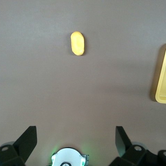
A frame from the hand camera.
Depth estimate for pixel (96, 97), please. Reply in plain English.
Maybe 0.64 metres.

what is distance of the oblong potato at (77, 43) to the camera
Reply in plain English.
Somewhere near 0.52 metres.

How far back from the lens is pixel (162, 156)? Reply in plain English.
Approximately 0.09 metres.

